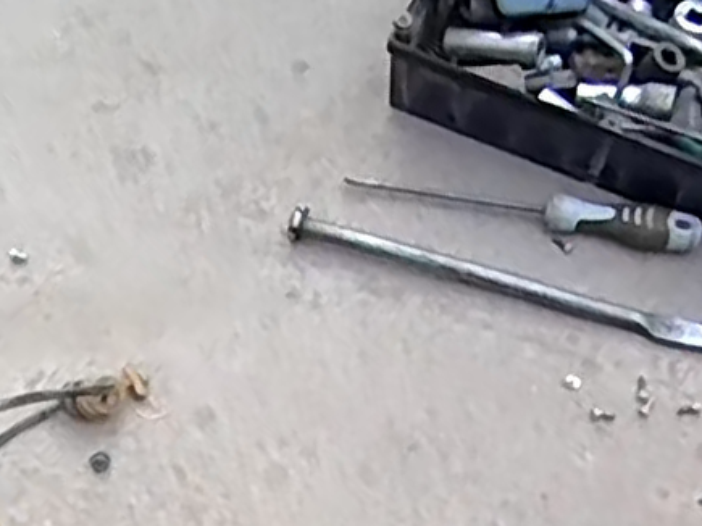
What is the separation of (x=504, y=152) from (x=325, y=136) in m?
0.14

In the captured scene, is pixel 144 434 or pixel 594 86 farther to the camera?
pixel 594 86

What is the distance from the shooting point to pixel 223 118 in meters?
0.75

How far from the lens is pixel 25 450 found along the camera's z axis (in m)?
0.63

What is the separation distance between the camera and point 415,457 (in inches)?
25.11

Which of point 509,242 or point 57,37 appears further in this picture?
point 57,37

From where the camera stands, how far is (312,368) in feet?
2.17

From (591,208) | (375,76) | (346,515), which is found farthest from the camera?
(375,76)

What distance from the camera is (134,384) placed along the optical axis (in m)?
0.64

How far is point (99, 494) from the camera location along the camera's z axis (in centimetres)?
61.6

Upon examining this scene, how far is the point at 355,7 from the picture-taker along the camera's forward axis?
2.624 ft

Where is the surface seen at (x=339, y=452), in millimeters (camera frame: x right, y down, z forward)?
(-7, 122, 637)

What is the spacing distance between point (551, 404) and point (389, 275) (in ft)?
0.46

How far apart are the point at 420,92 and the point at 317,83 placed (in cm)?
9.2

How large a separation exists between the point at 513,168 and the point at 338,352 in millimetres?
194

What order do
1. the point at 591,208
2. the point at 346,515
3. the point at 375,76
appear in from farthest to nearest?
the point at 375,76 → the point at 591,208 → the point at 346,515

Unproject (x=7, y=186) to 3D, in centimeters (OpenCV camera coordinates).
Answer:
(-24.7, -5.5, 72.1)

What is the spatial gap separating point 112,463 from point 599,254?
360 mm

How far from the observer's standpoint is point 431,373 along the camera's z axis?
66.7 centimetres

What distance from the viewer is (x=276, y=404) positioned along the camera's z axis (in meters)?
0.65

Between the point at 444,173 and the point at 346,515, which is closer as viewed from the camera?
the point at 346,515

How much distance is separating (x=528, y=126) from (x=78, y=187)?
1.068 ft

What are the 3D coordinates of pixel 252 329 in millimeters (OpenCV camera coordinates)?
(-67, 45, 675)
